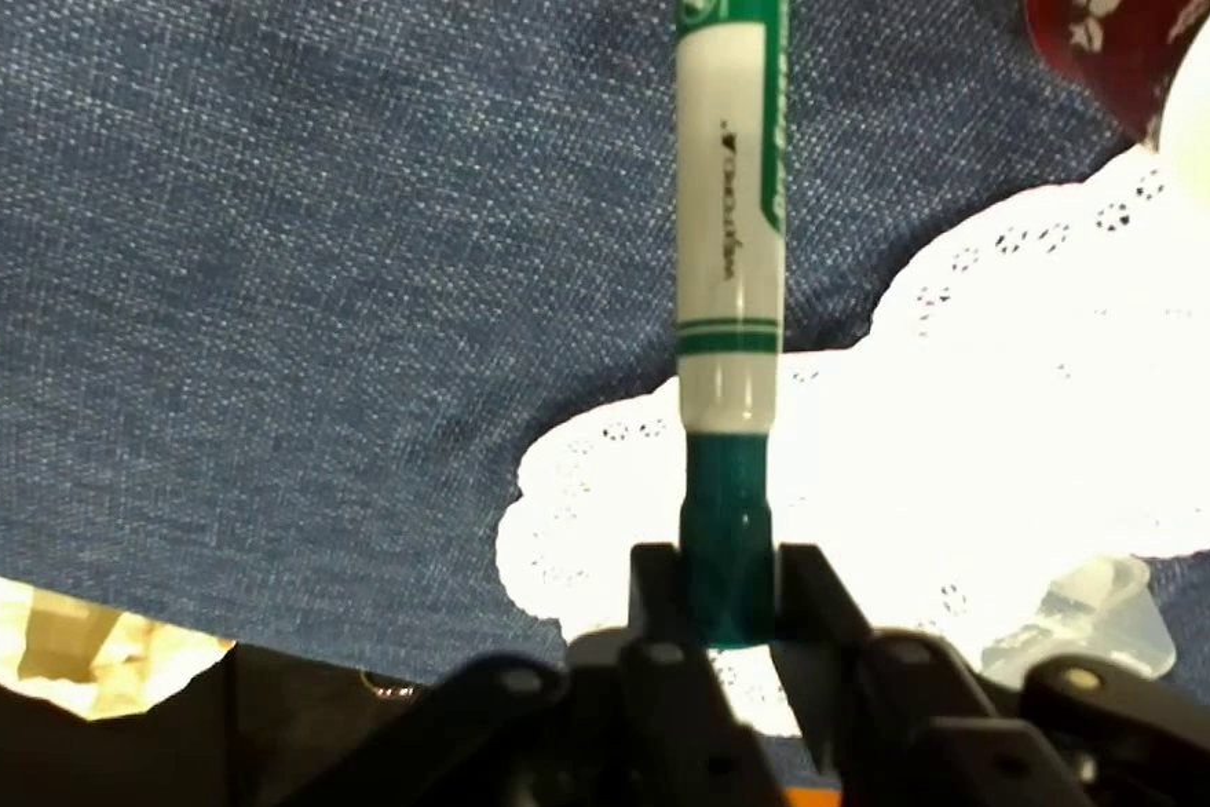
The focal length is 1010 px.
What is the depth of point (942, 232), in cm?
37.1
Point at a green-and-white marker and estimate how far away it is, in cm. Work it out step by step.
Location: (728, 205)
Edges: (675, 325), (782, 325)
Size in the image = 782 - 675 = 107 px
True size ≈ 1.7 cm
Depth = focal length · true size / size in the image = 1010 · 1.7 / 107 = 16.0 cm
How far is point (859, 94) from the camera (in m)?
0.331
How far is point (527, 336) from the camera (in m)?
0.398
